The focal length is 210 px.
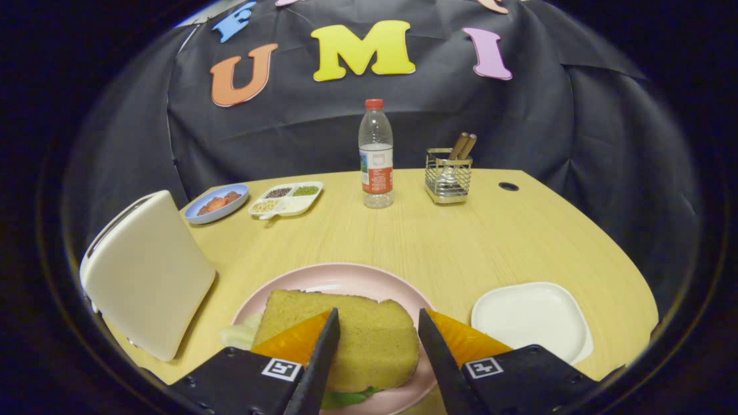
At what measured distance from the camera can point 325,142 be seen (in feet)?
2.352

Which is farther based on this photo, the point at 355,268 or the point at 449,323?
the point at 355,268

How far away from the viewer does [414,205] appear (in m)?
0.424

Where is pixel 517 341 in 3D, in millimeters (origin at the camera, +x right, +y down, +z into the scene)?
(146, 151, 129)

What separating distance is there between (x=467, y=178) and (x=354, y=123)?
1.524ft

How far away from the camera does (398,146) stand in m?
0.717

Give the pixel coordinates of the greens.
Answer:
(345,396)

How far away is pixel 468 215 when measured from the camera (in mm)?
371

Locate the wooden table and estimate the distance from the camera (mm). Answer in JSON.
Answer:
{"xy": [418, 241], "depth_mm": 315}

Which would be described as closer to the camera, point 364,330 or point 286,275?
point 364,330

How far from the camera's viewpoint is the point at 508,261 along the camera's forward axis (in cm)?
24.5

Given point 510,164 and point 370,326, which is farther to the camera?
point 510,164

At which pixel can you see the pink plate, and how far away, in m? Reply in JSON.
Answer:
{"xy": [345, 278], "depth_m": 0.236}

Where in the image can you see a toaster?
(147, 275)

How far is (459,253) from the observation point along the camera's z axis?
27.8cm

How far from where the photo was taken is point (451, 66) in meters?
0.549

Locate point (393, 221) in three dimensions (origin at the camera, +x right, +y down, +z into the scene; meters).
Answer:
(0.043, 0.029, 0.376)

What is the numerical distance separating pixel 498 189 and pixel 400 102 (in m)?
0.456

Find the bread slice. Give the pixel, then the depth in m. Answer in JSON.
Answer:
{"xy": [352, 338], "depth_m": 0.119}

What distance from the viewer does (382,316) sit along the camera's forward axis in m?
0.139

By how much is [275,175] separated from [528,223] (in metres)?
0.818

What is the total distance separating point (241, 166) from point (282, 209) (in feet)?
1.637
